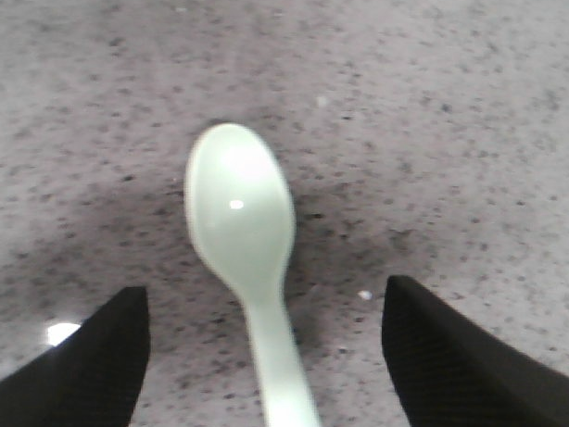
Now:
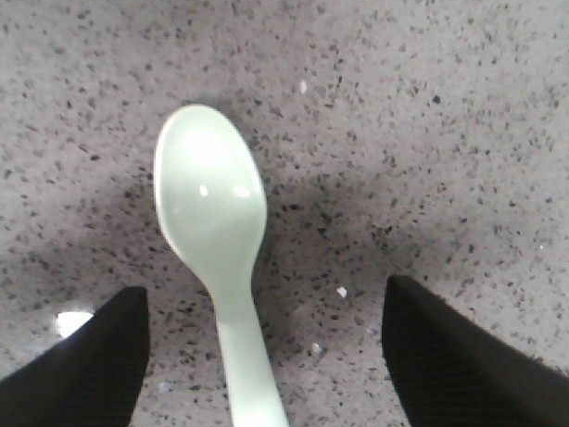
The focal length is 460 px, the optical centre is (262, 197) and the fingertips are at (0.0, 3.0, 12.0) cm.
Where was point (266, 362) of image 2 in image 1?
[297, 367]
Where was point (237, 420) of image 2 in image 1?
[271, 422]
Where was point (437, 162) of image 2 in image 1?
[450, 167]
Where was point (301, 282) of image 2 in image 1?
[326, 287]
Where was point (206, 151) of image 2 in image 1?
[237, 167]
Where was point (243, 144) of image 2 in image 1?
[273, 160]
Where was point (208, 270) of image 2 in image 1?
[241, 281]
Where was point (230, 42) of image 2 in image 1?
[254, 62]
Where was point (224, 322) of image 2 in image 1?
[257, 331]
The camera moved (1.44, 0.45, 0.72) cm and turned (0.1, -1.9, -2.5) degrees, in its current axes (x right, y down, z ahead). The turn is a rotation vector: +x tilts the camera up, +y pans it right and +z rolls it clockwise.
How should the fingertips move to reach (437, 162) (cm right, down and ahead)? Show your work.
In image 1: (450, 167)
Lens distortion: small
With the camera's turn undone = (450, 167) rotated by (-0.1, 1.9, 2.5) degrees = (469, 176)
Disparity in x = 469 − 437 = 32 px
Pixels from centre = 469 − 262 = 207 px
Depth = (focal length × move right − pixels from centre × move ahead) ÷ disparity = (460 × 1.44 − 207 × 0.72) ÷ 32 = (662.4 − 149.04) ÷ 32 = 513.36 ÷ 32 = 16.0 cm
Right of the camera = (x − centre x) × depth ÷ focal length = (437 − 262) × 16.0 ÷ 460 = 6.1 cm
Down from the camera = (y − centre y) × depth ÷ focal length = (162 − 197) × 16.0 ÷ 460 = -1.2 cm
From the fingertips = (right, down, depth) − fingertips = (6.1, -1.2, 16.0) − (0.0, 3.0, 12.0) = (6.1, -4.2, 4.0) cm
Would closing now pinch that exact spot? no
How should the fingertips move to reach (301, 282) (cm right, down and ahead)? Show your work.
In image 1: (326, 287)
Lens distortion: small
With the camera's turn undone = (326, 287) rotated by (-0.1, 1.9, 2.5) degrees = (338, 291)
Disparity in x = 338 − 301 = 37 px
Pixels from centre = 338 − 262 = 76 px
Depth = (focal length × move right − pixels from centre × move ahead) ÷ disparity = (460 × 1.44 − 76 × 0.72) ÷ 37 = (662.4 − 54.72) ÷ 37 = 607.68 ÷ 37 = 16.4 cm
Right of the camera = (x − centre x) × depth ÷ focal length = (301 − 262) × 16.4 ÷ 460 = 1.4 cm
Down from the camera = (y − centre y) × depth ÷ focal length = (282 − 197) × 16.4 ÷ 460 = 3.0 cm
From the fingertips = (right, down, depth) − fingertips = (1.4, 3.0, 16.4) − (0.0, 3.0, 12.0) = (1.4, 0.0, 4.4) cm
Would closing now pinch that exact spot? no
